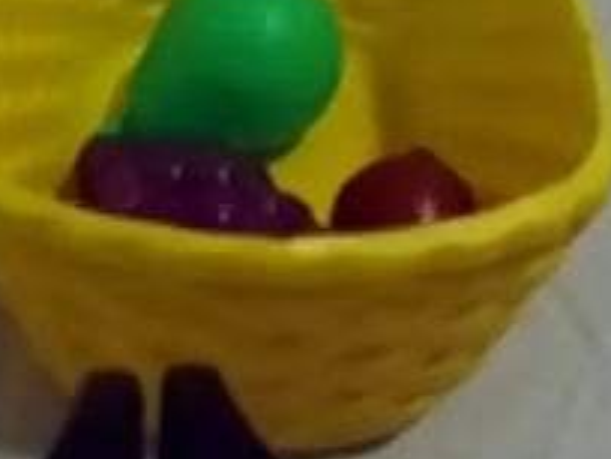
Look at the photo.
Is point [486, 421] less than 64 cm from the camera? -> yes
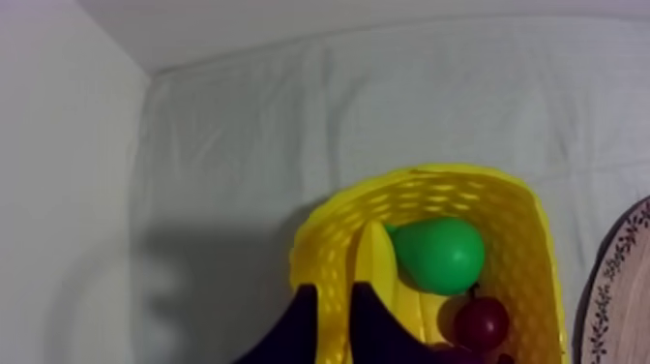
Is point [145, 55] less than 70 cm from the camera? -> yes
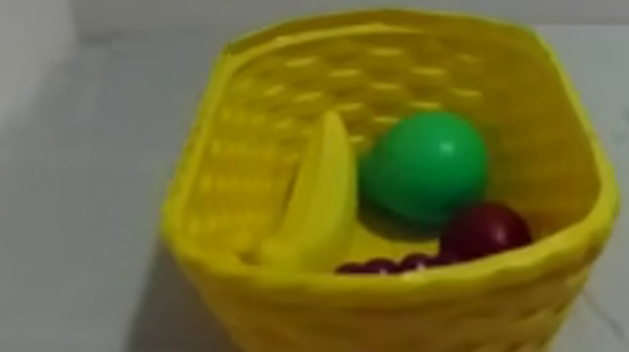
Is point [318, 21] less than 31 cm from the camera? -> no
